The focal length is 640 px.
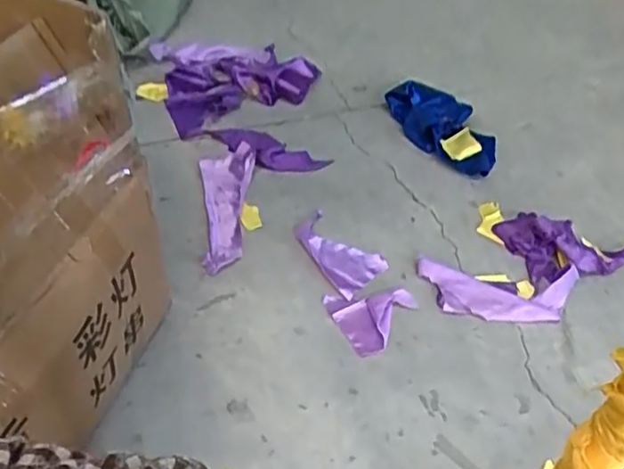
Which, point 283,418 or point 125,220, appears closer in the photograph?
point 125,220

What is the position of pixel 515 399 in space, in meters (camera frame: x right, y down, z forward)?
(0.332, 0.269, 1.044)

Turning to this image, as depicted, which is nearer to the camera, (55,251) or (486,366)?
(55,251)

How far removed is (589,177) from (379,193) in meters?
0.488

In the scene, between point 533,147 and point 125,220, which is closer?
point 125,220

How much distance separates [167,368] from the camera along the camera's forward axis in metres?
1.056

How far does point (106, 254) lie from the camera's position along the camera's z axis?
0.907 meters

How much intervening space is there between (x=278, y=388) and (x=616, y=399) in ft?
2.299

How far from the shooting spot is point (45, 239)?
776mm

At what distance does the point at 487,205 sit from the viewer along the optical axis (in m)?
1.319

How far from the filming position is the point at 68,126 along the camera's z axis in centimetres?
82.6

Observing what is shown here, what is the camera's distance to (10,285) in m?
0.729

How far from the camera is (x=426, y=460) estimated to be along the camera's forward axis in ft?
3.185

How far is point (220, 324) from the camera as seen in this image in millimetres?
1115

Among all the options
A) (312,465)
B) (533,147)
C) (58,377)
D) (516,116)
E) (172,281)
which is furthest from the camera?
(516,116)

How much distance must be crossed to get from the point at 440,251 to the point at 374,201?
162 mm

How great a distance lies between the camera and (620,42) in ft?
5.150

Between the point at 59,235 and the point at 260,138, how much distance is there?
2.200ft

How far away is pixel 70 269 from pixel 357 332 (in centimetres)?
50.3

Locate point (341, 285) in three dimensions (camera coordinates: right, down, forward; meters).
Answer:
(0.054, 0.094, 1.173)

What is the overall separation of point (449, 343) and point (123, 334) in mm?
544

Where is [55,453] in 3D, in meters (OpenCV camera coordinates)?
(-0.122, 0.104, 0.306)

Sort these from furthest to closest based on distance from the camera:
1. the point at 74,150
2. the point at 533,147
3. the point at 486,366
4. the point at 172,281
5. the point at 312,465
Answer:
the point at 533,147 → the point at 172,281 → the point at 486,366 → the point at 312,465 → the point at 74,150
